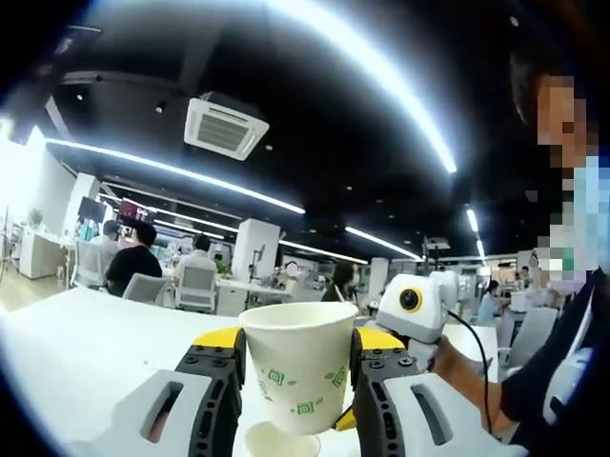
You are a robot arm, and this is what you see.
**Question:** Please determine whether the point at (256,191) is closer to the camera than the point at (401,166).
a: No
b: Yes
**Answer:** a

**Question:** between the point at (263,357) and the point at (449,148) which is further from camera
a: the point at (449,148)
b: the point at (263,357)
**Answer:** a

**Question:** Estimate how far the point at (247,259) lies from the point at (366,281) in the physical scene.
a: 3.52m
b: 0.92m
c: 1.44m
d: 2.25m
**Answer:** a

**Question:** Estimate the distance from the camera to the point at (391,122).
a: 7.28m
b: 0.89m
c: 3.61m
d: 1.79m
**Answer:** d

**Question:** What distance is the point at (366,281) from the camera at?
a: 5.56m
b: 23.47m
c: 48.23m
d: 11.42m
**Answer:** a

**Question:** What's the depth of the point at (247,259) in this frame?
a: 12.36m
b: 57.17m
c: 5.74m
d: 26.58m
**Answer:** c

